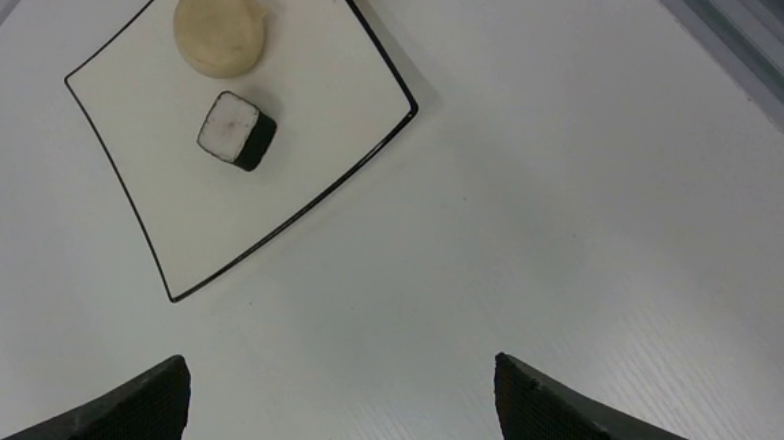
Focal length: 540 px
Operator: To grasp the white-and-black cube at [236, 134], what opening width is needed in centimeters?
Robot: 4.5
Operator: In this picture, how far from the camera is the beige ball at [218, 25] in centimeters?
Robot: 34.3
